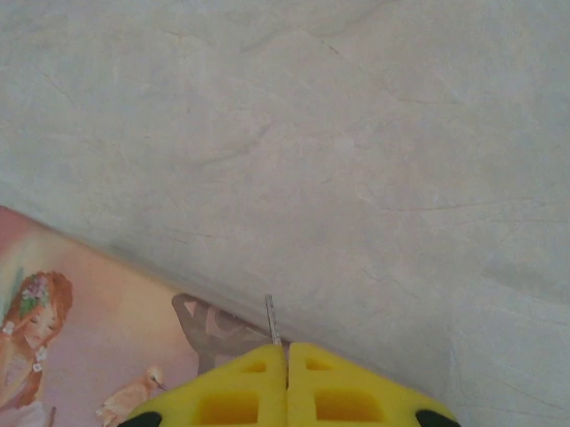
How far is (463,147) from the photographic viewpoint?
225mm

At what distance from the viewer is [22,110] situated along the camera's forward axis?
356 mm

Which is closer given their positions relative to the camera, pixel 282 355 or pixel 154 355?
pixel 282 355

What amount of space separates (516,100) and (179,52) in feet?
0.781

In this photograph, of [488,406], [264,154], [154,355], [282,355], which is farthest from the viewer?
[264,154]

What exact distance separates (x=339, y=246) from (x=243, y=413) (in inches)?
6.41

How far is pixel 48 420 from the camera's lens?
0.158 metres

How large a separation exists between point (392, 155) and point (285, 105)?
0.080 meters

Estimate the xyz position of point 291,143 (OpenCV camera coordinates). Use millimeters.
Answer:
(4, -45, 260)

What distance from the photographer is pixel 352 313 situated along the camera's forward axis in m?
0.217

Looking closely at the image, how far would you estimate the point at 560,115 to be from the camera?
0.214 metres

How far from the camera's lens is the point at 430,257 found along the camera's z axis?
0.699 ft

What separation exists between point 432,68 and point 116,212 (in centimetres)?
23.0

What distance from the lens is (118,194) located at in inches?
11.49

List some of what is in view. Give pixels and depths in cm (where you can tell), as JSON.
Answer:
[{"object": "pink tin", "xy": [47, 315], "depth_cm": 17.3}, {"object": "key", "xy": [273, 323]}]

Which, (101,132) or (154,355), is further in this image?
(101,132)

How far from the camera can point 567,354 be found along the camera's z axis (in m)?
0.183

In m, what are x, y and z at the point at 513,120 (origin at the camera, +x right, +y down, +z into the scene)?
(0.124, -0.051, 0.221)
